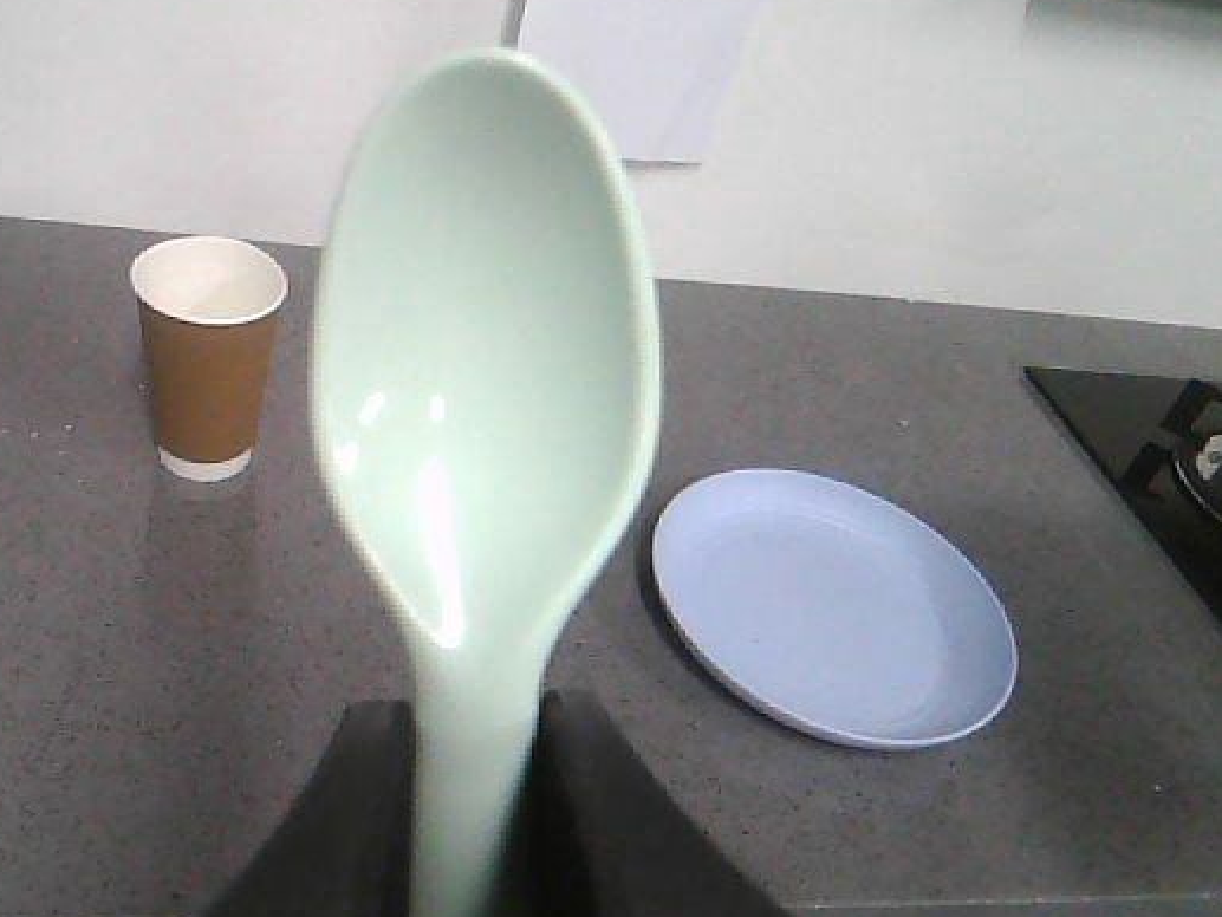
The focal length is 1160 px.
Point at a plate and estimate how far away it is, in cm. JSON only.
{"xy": [821, 601], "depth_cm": 72.5}
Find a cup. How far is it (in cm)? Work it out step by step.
Pixel: (213, 294)
Endpoints: (209, 237), (209, 480)
Size in pixels = 480 - 237 = 243 px
Physical size ≈ 14.8 cm
Depth = focal length × physical size / size in pixels = 1160 × 14.8 / 243 = 70.7 cm
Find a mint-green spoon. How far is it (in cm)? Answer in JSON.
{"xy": [485, 365], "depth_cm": 13.1}
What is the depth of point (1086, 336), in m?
1.066
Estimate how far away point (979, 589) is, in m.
0.728
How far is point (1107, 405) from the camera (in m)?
0.967
